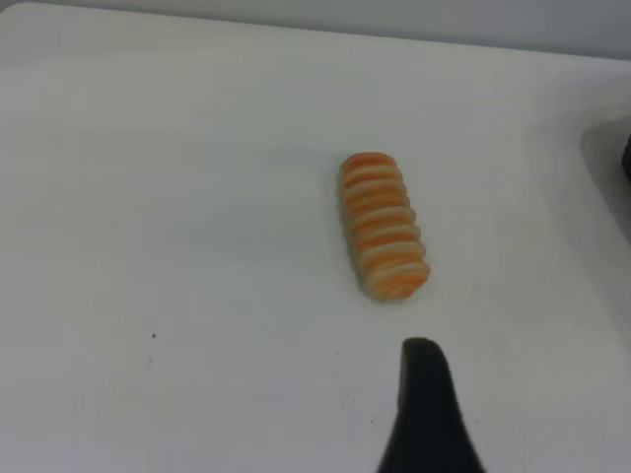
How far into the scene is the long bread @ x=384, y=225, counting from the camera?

52.8 cm.

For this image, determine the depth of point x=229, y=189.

57.7 cm.

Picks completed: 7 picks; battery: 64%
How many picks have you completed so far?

7 picks

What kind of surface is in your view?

It is a plain, white, flat surface, like a tabletop, with a few small dark specks.

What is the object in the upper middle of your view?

A toy-like bread loaf

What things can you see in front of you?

I can see an orange-brown bread-like object on a white surface, a blurry dark gripper part at the bottom, and part of a dark object at the right edge.

